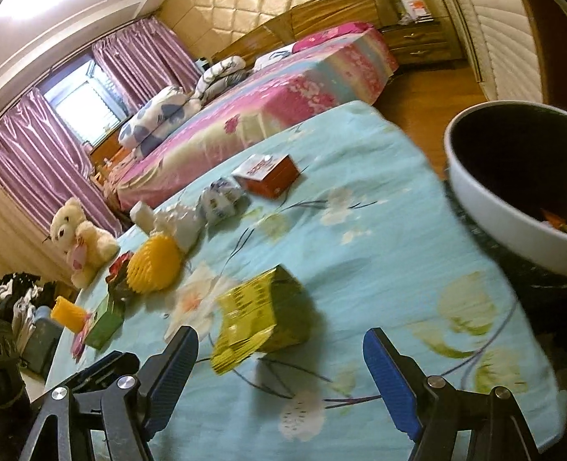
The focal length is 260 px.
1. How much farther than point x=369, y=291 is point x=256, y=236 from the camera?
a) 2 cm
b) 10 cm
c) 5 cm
b) 10 cm
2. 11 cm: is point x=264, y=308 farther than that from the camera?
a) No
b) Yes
b) Yes
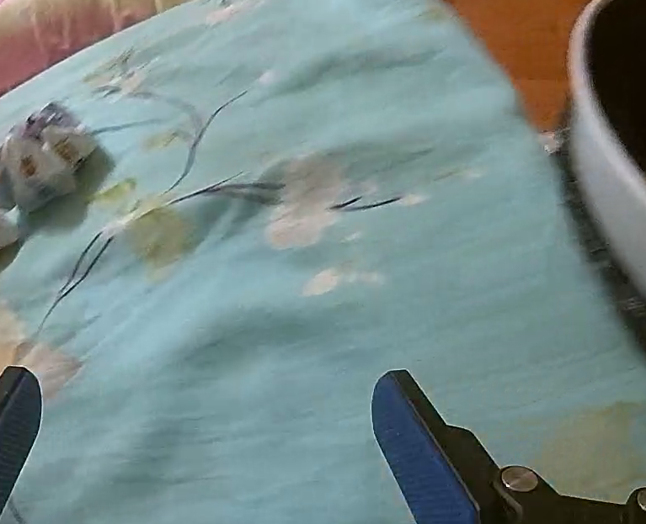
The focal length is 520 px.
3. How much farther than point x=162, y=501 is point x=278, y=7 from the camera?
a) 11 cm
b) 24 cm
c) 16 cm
c) 16 cm
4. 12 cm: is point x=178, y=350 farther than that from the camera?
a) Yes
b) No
a) Yes
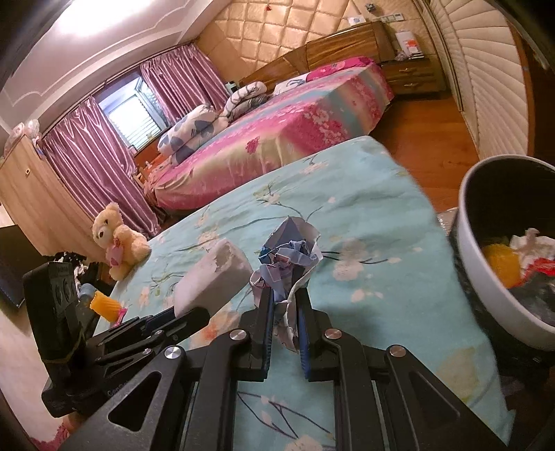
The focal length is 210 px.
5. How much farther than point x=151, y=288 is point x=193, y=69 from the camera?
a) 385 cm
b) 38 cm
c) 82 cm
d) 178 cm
d) 178 cm
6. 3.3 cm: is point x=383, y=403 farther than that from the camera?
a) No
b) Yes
b) Yes
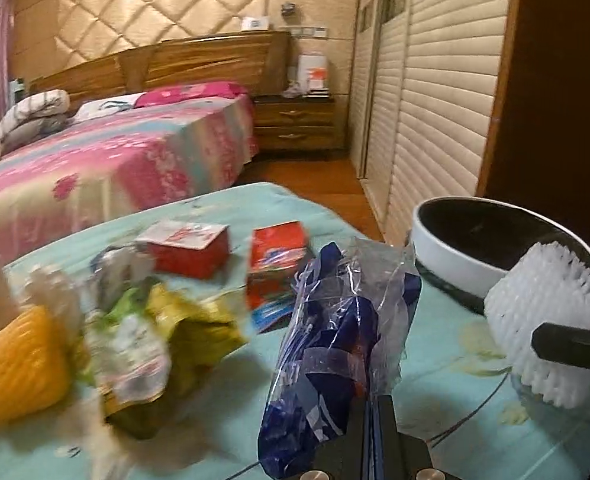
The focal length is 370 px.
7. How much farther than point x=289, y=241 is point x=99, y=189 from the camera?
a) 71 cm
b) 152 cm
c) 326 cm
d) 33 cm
d) 33 cm
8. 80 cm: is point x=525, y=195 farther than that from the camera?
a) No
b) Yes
a) No
